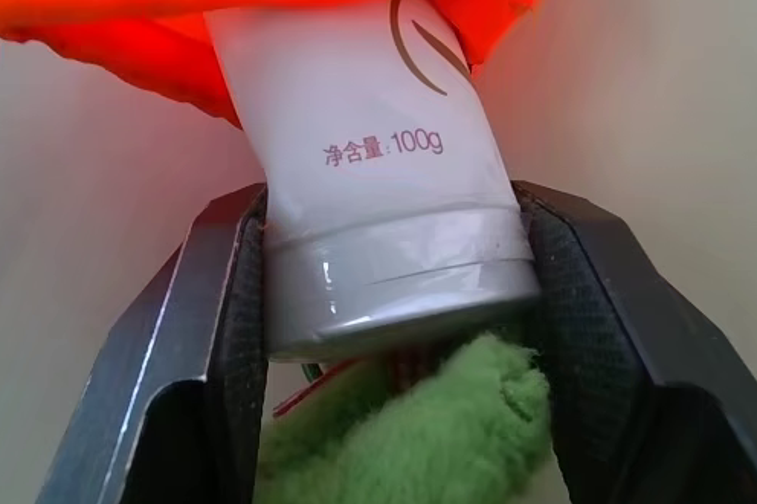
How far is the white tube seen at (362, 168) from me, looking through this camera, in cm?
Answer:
about 8.1 centimeters
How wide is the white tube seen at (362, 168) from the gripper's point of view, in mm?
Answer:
about 34 millimeters
